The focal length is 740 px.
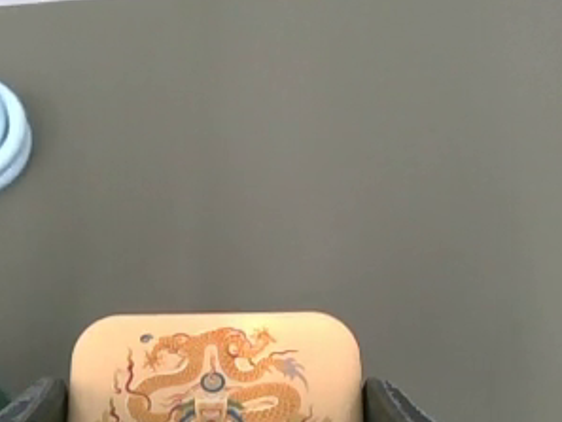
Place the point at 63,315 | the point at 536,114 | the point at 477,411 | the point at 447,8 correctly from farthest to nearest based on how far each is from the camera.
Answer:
the point at 447,8
the point at 536,114
the point at 63,315
the point at 477,411

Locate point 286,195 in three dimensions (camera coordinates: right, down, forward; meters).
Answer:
(0.002, -0.005, 0.281)

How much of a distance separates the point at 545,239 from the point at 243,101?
125 millimetres

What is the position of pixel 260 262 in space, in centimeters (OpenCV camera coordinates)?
(-0.8, 1.9, 27.0)

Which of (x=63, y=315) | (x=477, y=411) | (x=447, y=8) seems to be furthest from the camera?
(x=447, y=8)

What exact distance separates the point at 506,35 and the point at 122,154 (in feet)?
0.520

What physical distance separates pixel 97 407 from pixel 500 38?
0.775 feet

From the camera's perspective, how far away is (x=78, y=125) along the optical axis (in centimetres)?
29.9

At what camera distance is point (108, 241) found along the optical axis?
10.89 inches

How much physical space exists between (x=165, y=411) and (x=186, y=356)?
11 millimetres

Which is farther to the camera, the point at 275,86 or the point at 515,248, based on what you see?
the point at 275,86

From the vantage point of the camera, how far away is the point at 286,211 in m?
0.278

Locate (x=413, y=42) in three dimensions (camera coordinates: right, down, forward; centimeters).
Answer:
(5.2, -6.6, 30.7)

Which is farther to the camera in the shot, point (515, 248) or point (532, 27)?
point (532, 27)

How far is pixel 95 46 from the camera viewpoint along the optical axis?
315 millimetres

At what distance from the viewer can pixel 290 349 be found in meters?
0.137

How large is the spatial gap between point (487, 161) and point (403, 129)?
33 mm

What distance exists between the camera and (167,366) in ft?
0.441

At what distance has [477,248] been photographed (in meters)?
0.269

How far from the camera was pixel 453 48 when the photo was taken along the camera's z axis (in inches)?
12.00

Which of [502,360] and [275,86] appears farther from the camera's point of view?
[275,86]

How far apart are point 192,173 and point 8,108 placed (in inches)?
2.94

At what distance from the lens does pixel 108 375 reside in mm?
134
